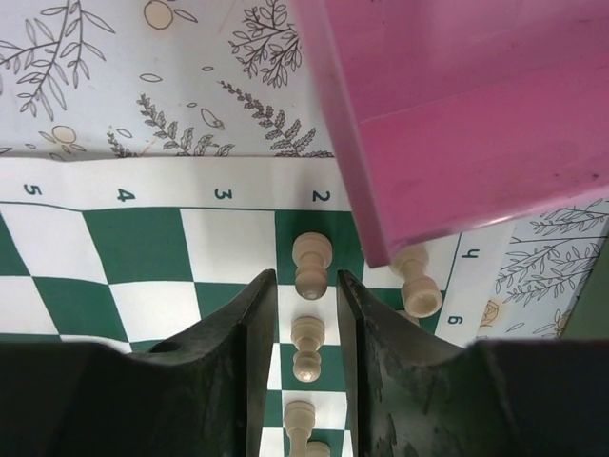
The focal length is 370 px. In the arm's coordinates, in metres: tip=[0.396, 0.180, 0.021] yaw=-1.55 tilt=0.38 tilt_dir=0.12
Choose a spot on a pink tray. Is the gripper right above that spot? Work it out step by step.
Pink tray: pixel (466, 107)
Where the gripper would land: (304, 281)
Gap right in the picture ≈ 0.049 m
Gap up in the picture ≈ 0.069 m
Picture right, in the arm's axes = (cos(yaw), sin(yaw)) = (cos(-1.55), sin(-1.55)) = (0.021, -1.000)
Picture up, in the arm's axes = (-sin(yaw), cos(yaw)) = (1.000, 0.021)
Move = gap right × picture right + gap up × picture up = 0.049 × (0.021, -1.000) + 0.069 × (1.000, 0.021) = (0.070, -0.048) m
New position = tip + move = (0.396, 0.180) + (0.070, -0.048) = (0.466, 0.132) m
Distance to move = √(0.070² + (-0.048)²) = 0.085 m
Lined up (within 0.02 m)? 0.085 ≥ 0.02, so no
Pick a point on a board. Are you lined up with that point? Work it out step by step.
Board: pixel (124, 251)
Where the gripper would land: (304, 281)
Gap right in the picture ≈ -0.077 m
Gap up in the picture ≈ 0.008 m
Picture right, in the arm's axes = (cos(yaw), sin(yaw)) = (cos(-1.55), sin(-1.55)) = (0.021, -1.000)
Picture up, in the arm's axes = (-sin(yaw), cos(yaw)) = (1.000, 0.021)
Move = gap right × picture right + gap up × picture up = -0.077 × (0.021, -1.000) + 0.008 × (1.000, 0.021) = (0.006, 0.077) m
New position = tip + move = (0.396, 0.180) + (0.006, 0.077) = (0.402, 0.257) m
Distance to move = √(0.006² + 0.077²) = 0.077 m
Lined up (within 0.02 m)? 0.077 ≥ 0.02, so no
